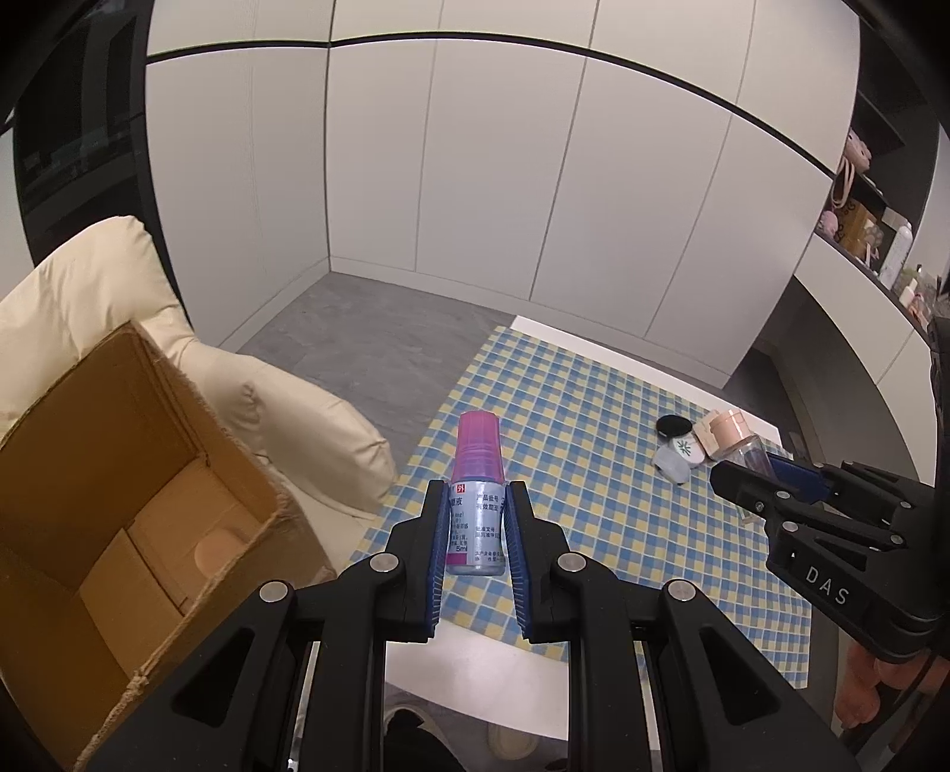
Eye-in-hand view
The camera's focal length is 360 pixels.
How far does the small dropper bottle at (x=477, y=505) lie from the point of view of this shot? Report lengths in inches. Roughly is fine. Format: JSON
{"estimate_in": 4}

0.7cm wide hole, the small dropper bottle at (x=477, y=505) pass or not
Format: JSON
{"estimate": false}

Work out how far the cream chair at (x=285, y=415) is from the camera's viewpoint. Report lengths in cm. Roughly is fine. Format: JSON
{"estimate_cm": 33}

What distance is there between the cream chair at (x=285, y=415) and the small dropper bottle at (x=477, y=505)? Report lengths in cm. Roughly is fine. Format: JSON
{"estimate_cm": 29}

